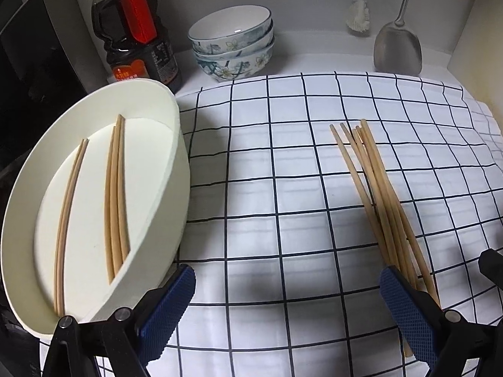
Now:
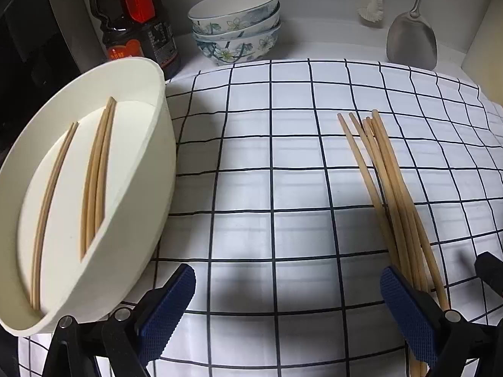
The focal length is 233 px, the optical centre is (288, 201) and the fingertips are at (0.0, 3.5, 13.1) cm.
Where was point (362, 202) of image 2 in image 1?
[353, 203]
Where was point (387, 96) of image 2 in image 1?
[375, 104]
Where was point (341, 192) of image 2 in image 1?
[335, 195]
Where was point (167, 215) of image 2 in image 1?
[185, 223]
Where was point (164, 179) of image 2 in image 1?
[184, 192]
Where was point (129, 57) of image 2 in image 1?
[137, 78]
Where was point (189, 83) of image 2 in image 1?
[192, 99]
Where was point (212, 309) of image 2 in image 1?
[230, 301]
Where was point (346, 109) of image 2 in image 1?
[337, 119]
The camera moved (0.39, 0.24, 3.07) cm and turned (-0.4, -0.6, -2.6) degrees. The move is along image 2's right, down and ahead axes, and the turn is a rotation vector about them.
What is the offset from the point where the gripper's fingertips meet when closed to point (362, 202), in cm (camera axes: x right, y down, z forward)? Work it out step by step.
In image 1: (353, 203)
Lens distortion: small
With the camera's turn undone = (353, 203) rotated by (0.4, 0.6, 2.6) degrees = (356, 204)
Parallax in x = 356 − 362 = -6 px, too small to triangulate
Depth ≈ 18.7 cm
Right of the camera ≈ 6.1 cm
Down from the camera ≈ 0.1 cm
From the fingertips = (right, down, depth) − fingertips = (6.1, 0.1, 18.7) − (0.0, 3.5, 13.1) = (6.1, -3.4, 5.6) cm
Between the fingers? no
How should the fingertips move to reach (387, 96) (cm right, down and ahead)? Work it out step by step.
In image 1: (375, 104)
Lens distortion: too large to triangulate
Depth ≈ 24.8 cm
Right of the camera ≈ 12.3 cm
Down from the camera ≈ -13.0 cm
From the fingertips = (right, down, depth) − fingertips = (12.3, -13.0, 24.8) − (0.0, 3.5, 13.1) = (12.3, -16.5, 11.7) cm
Between the fingers? no
